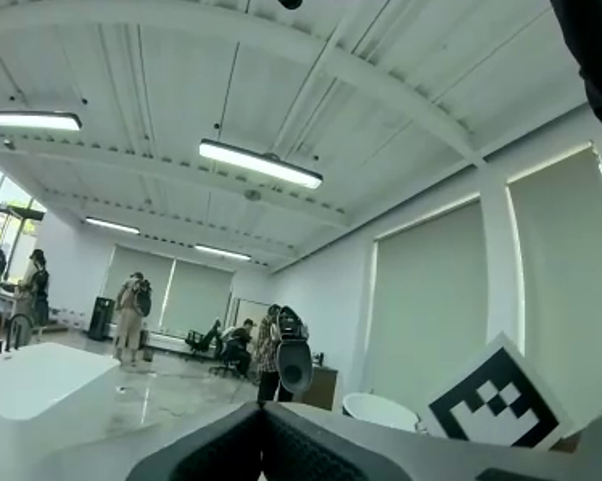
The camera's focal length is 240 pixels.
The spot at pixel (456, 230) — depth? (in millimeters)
2359

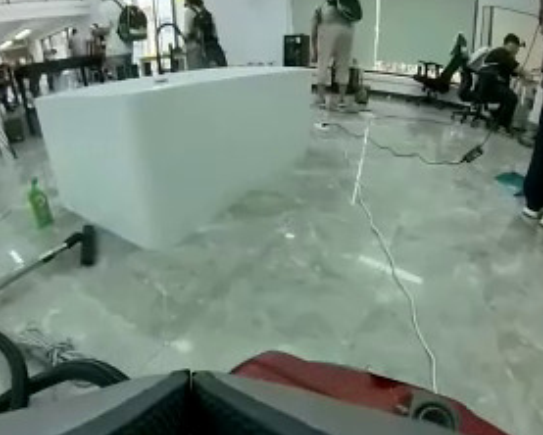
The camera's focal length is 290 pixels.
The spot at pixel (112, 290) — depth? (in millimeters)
858

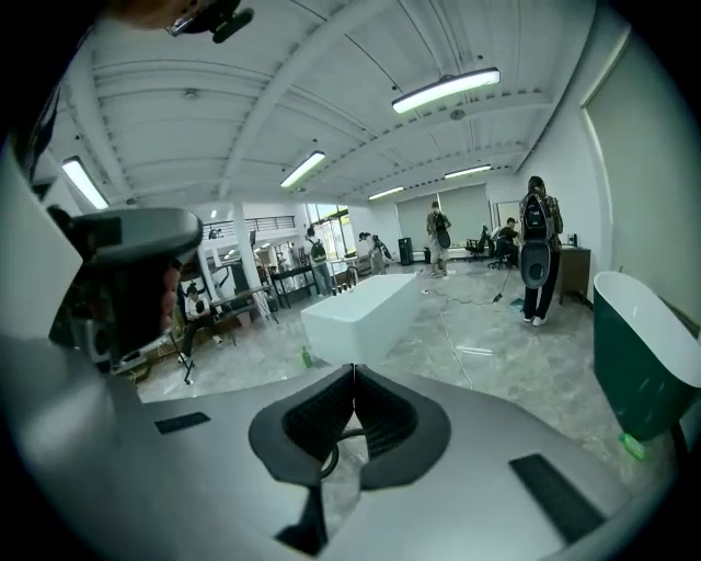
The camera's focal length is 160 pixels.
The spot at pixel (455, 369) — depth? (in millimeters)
1239

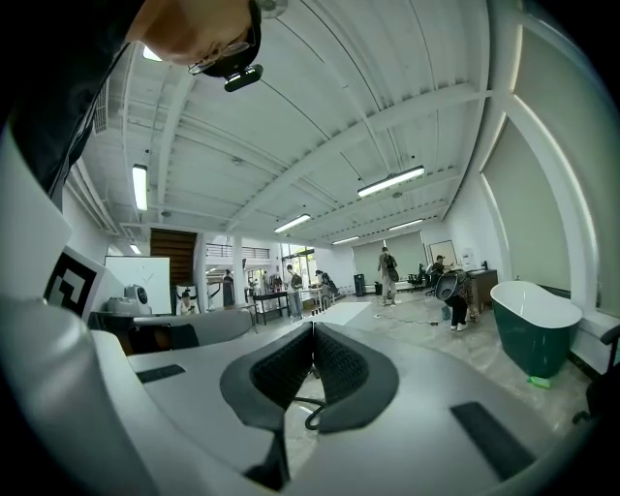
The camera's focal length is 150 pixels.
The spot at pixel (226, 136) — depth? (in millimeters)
1391

